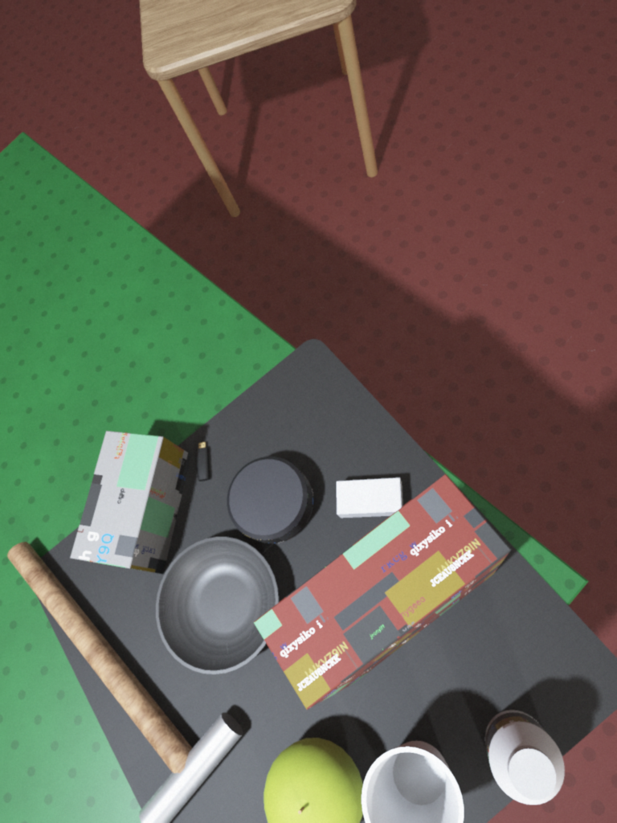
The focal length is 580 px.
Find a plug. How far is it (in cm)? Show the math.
Position in the image: (202, 462)
Opposite edges: (202, 443), (204, 480)
Apparent span = sqrt((204 - 202)**2 + (480 - 443)**2) = 37 px
Physical span ~ 4.3 cm
Distance from the camera = focal length * physical span / apparent span = 580 * 4.3 / 37 = 67.4 cm
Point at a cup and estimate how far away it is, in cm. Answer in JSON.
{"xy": [411, 788], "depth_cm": 49.8}
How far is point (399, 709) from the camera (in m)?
0.52
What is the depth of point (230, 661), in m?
0.55
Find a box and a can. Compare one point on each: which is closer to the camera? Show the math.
Box: at (382, 591), depth ~ 37.6 cm
Can: at (270, 500), depth ~ 58.2 cm
Depths: 37.6 < 58.2
Closer to the camera: box
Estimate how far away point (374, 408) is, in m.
0.63
